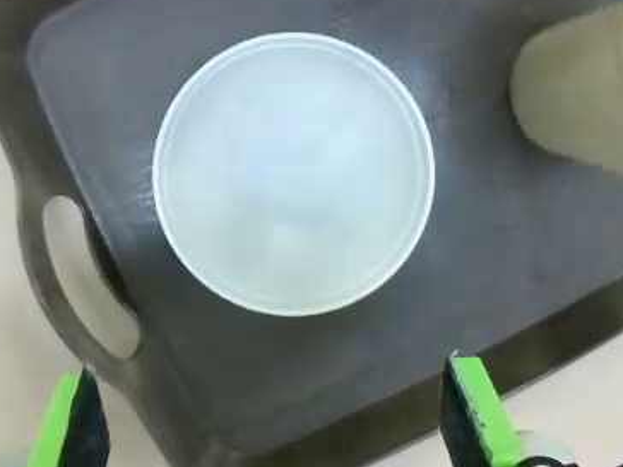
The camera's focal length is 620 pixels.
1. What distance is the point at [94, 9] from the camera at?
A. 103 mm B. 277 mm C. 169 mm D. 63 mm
B
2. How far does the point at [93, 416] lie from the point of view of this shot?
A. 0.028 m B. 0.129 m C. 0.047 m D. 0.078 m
B
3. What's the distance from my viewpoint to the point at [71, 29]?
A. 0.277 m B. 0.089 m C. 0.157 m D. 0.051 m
A
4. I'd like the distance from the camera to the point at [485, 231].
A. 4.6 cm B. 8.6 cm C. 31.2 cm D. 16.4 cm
C
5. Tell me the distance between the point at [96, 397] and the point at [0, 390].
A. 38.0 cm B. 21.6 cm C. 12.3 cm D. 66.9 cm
B
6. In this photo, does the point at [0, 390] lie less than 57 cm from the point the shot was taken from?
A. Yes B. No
A
